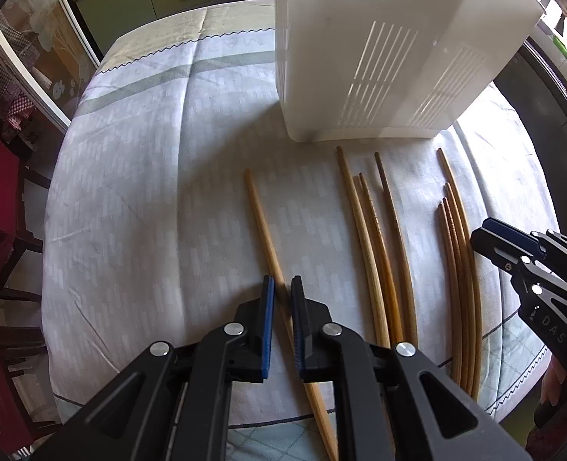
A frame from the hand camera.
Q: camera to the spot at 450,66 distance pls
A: 8.0 cm
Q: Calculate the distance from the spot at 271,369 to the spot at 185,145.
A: 15.7 cm
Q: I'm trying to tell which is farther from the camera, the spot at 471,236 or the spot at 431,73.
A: the spot at 471,236
